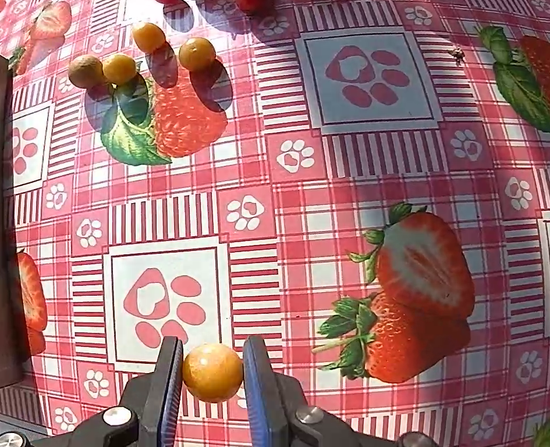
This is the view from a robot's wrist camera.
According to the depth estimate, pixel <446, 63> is 18.7 cm from the camera.
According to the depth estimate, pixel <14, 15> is 26.4 cm from the camera.
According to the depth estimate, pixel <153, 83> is 21.1 cm from the camera.
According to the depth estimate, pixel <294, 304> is 17.5 cm from the camera.
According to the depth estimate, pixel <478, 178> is 17.4 cm from the camera.
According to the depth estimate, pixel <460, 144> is 17.8 cm from the camera.
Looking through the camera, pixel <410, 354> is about 16.3 cm away.
